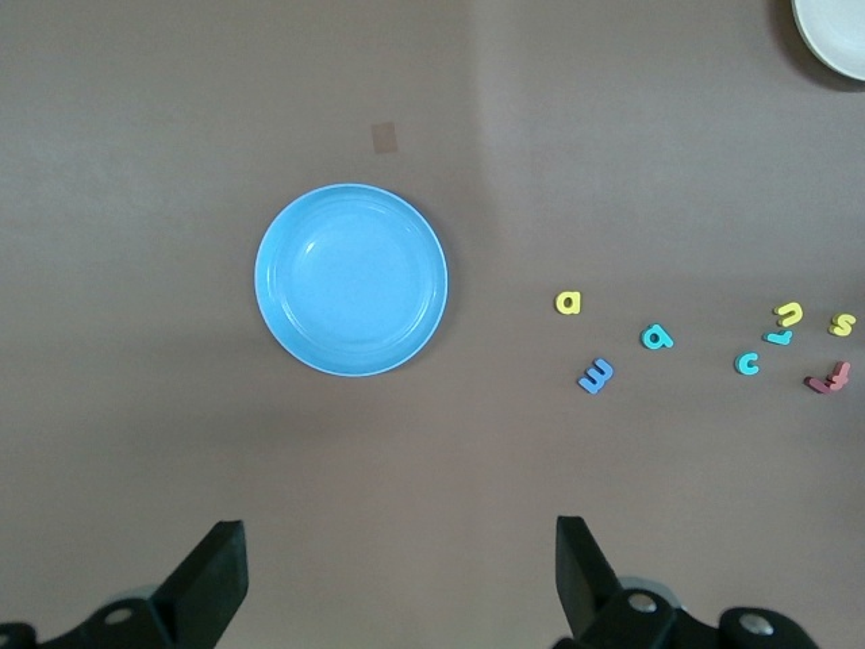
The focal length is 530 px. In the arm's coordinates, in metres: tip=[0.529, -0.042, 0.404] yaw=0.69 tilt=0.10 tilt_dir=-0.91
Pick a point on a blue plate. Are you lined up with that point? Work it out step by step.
Blue plate: at (349, 264)
Going straight down, the gripper lands at: (428, 318)
Gap right in the picture ≈ -0.082 m
Gap up in the picture ≈ 0.057 m
Picture right, in the arm's axes = (cos(yaw), sin(yaw)) = (cos(0.69), sin(0.69)) = (0.771, 0.637)
Picture up, in the arm's axes = (-sin(yaw), cos(yaw)) = (-0.637, 0.771)
Move = gap right × picture right + gap up × picture up = -0.082 × (0.771, 0.637) + 0.057 × (-0.637, 0.771) = (-0.100, -0.008) m
New position = tip + move = (0.529, -0.042) + (-0.100, -0.008) = (0.429, -0.050) m
Distance to move = √((-0.100)² + (-0.008)²) = 0.100 m
Lined up (within 0.02 m)? 0.100 ≥ 0.02, so no
